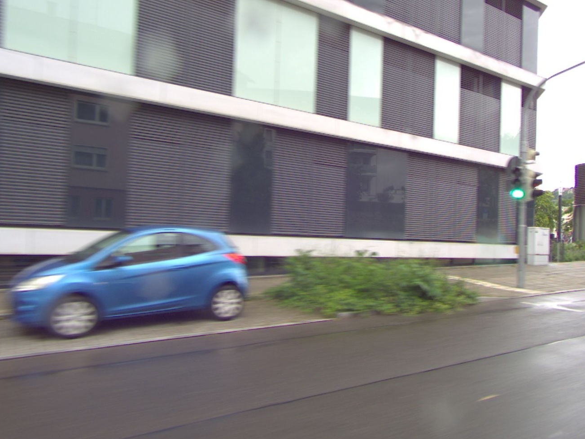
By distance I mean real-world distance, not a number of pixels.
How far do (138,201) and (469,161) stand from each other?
42.4 ft

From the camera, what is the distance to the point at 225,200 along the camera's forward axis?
12.1 meters

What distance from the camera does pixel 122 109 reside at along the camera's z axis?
10761mm

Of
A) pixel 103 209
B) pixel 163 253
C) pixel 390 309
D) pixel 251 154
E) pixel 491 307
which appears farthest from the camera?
pixel 251 154

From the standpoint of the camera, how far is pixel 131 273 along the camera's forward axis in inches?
249

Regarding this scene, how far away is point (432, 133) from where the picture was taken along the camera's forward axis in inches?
654

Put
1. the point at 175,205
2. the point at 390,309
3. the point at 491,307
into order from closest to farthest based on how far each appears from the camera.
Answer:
the point at 390,309
the point at 491,307
the point at 175,205

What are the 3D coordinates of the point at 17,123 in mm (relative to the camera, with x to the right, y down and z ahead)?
(-5949, -1983, 9430)

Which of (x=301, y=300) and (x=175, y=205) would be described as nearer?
(x=301, y=300)

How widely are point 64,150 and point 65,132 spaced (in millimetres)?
379

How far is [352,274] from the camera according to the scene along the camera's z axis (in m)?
9.11

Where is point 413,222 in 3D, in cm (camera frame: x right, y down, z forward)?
(437, 11, 1599)

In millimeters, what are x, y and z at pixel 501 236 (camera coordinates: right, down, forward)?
(8809, 697, 18849)

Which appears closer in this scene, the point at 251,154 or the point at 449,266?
the point at 251,154

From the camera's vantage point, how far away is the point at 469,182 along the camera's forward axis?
17.7 m

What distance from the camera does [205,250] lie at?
722 centimetres

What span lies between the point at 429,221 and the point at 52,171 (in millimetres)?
12415

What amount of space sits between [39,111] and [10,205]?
207 cm

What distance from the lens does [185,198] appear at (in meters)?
11.4

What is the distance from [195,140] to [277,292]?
15.5 feet

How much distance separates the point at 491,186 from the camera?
60.2 feet

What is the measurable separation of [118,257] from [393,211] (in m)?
11.0

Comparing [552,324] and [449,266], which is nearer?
[552,324]
